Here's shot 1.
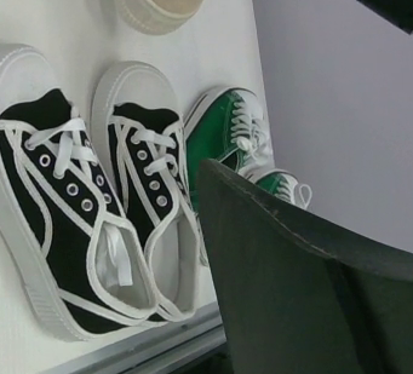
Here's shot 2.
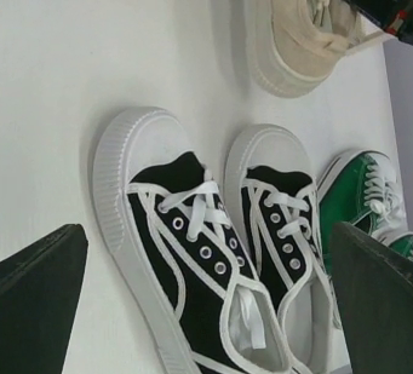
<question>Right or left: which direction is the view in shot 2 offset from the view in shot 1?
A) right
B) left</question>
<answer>B</answer>
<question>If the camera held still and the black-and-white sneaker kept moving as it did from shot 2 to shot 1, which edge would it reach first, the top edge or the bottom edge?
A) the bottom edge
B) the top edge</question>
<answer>B</answer>
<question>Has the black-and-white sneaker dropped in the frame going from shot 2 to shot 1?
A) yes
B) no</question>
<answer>B</answer>
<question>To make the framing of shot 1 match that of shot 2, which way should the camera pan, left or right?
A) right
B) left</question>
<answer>B</answer>
